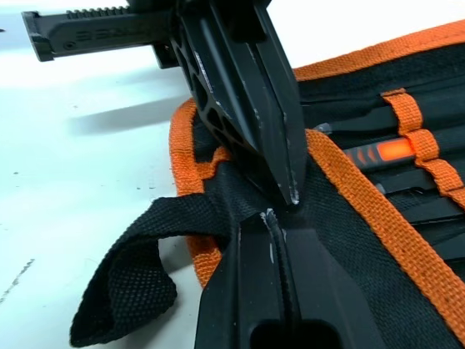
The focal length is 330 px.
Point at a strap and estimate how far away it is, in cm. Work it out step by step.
Position in the image: (131, 290)
Opposite edges: (84, 346), (206, 196)
Size in the image = sqrt((206 - 84)**2 + (346 - 196)**2) = 193 px
True size ~ 5.4 cm
Distance = focal length * true size / size in the image = 330 * 5.4 / 193 = 9.2 cm
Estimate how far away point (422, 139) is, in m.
0.12
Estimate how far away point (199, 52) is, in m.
0.10
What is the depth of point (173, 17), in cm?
11.6
